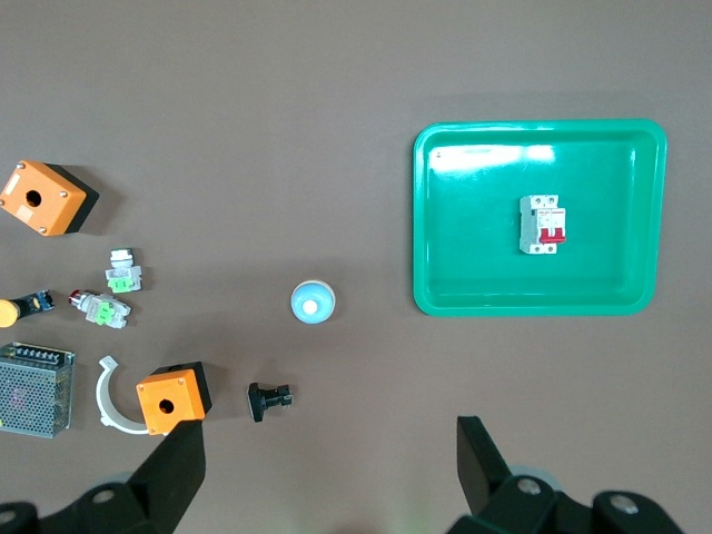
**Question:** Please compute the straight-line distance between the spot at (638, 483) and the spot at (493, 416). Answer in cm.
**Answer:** About 25.5 cm.

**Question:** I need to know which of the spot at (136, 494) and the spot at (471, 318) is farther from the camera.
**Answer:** The spot at (471, 318).

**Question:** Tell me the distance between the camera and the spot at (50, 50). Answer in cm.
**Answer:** About 59.5 cm.

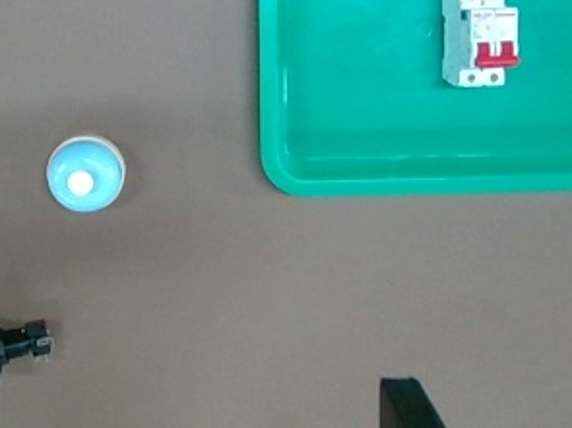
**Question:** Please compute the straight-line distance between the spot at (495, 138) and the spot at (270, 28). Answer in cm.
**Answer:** About 21.7 cm.

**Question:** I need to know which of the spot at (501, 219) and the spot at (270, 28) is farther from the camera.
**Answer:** The spot at (501, 219).

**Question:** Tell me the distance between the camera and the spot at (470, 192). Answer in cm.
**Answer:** About 63.5 cm.

